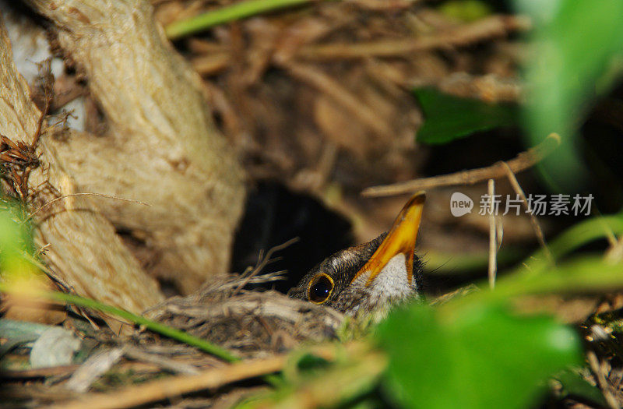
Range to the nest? ~14.8 cm.
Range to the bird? ~17.7 cm.
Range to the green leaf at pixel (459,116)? ~18.9 cm.
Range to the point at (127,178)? ~18.5 cm.
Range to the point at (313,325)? ~14.7 cm.
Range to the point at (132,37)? ~17.3 cm.
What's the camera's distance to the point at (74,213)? ~16.5 cm.
